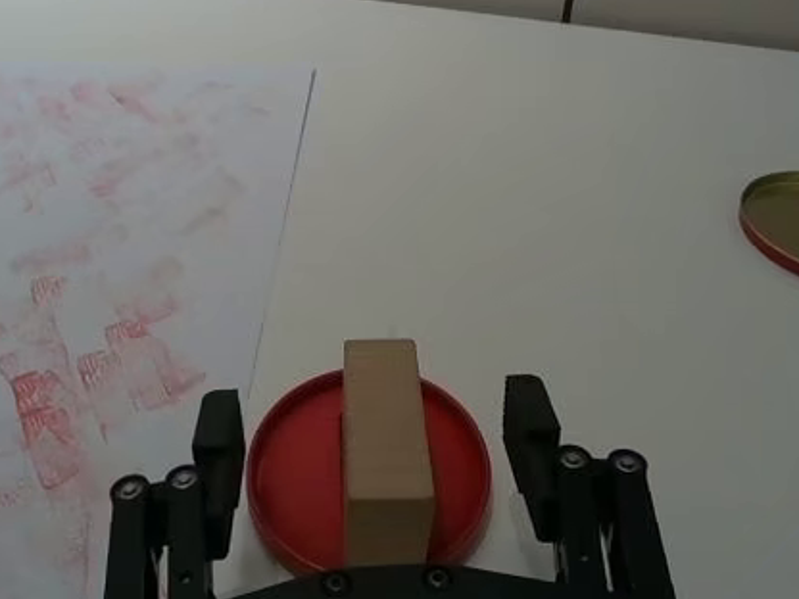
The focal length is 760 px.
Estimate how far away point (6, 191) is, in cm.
29.9
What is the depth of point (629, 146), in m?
0.332
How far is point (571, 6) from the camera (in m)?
0.450
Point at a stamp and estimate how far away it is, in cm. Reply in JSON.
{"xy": [383, 446], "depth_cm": 15.1}
